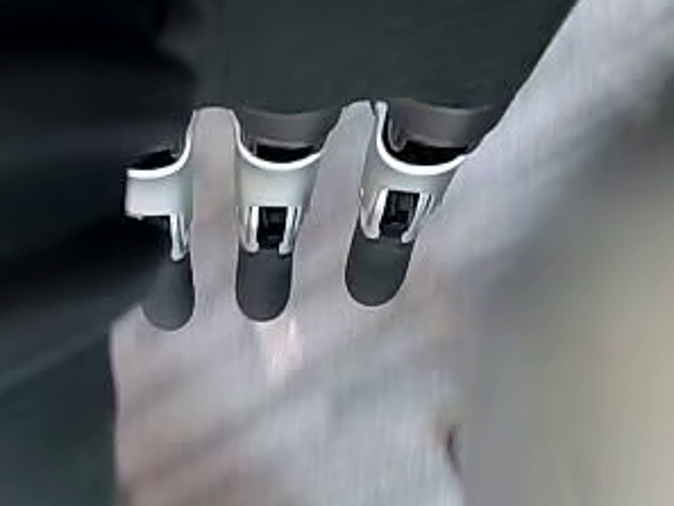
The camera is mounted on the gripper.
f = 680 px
Query: Distance of the point at column 296, row 209 from the lens (cm)? Roughly is fine.
Result: 16 cm
Query: Checking: how far is the point at column 266, row 291 from my camera right now (cm)? Roughly is fine.
Result: 17 cm
Query: The point at column 495, row 114 — depth (cm)? Roughly is fine.
Result: 12 cm
Query: What's the range from the camera to the point at column 100, row 182 (cm)? Roughly is fine.
Result: 6 cm
Query: How far does the point at column 289, row 439 lie from the point of view of this shot (cm)? Roughly is fine.
Result: 59 cm
Query: Depth estimate for the point at column 455, row 257, please. (Unit: cm) Roughly is fine.
Result: 61 cm
Query: From the camera, how far is the point at column 266, row 400 (cm)? Roughly is fine.
Result: 61 cm
